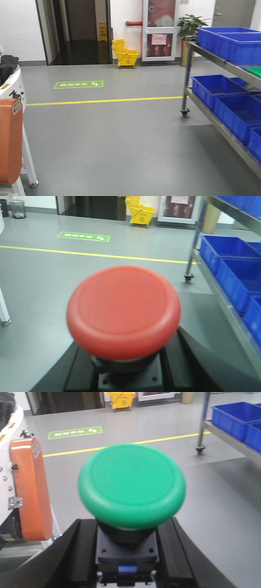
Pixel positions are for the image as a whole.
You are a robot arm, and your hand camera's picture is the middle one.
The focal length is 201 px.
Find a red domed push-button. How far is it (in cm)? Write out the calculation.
Position in the image: (123, 312)
Opposite edges: (66, 318), (180, 307)
Apparent size = sqrt((180 - 66)^2 + (318 - 307)^2) = 115 px
Physical size ≈ 4.3 cm
Distance from the camera = focal length * physical size / apparent size = 201 * 4.3 / 115 = 7.5 cm
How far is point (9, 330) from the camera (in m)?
1.447
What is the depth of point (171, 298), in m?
0.077
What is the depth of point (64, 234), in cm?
315.7
